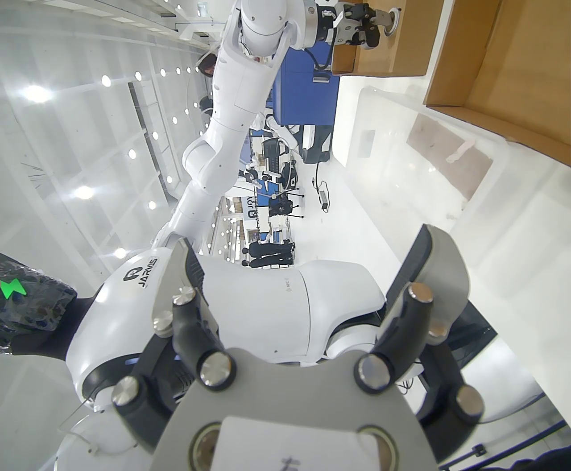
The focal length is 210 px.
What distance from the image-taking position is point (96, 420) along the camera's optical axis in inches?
9.30

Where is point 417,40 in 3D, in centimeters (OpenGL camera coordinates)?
(19.3, 29.5, -32.4)

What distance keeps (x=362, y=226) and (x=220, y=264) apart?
1.598 metres

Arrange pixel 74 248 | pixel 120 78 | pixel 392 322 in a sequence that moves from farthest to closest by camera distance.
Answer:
pixel 120 78
pixel 74 248
pixel 392 322

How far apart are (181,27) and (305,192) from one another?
6.541m

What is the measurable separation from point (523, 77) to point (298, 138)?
2011 mm

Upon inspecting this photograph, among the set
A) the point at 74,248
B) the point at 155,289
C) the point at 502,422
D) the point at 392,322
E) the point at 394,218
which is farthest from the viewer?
the point at 74,248

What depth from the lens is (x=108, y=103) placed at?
3.984 metres

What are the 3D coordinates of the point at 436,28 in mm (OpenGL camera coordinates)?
(223, 314, -318)

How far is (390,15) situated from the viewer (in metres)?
0.391

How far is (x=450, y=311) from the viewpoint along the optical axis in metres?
0.078

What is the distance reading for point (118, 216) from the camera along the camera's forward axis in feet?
14.077

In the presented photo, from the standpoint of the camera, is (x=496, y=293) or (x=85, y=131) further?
(x=85, y=131)

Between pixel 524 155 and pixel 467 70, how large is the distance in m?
0.130

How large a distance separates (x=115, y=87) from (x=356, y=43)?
6.033 meters

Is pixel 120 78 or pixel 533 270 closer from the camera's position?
pixel 533 270

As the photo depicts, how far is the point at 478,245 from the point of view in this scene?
0.295m

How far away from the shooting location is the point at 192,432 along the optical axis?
4.7 centimetres

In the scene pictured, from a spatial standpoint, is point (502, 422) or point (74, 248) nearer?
point (502, 422)

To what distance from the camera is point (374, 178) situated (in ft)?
1.693

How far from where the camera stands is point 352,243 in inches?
83.04

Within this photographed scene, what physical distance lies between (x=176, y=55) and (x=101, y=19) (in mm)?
2815

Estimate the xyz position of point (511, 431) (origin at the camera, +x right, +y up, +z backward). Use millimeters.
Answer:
(787, -761, -680)
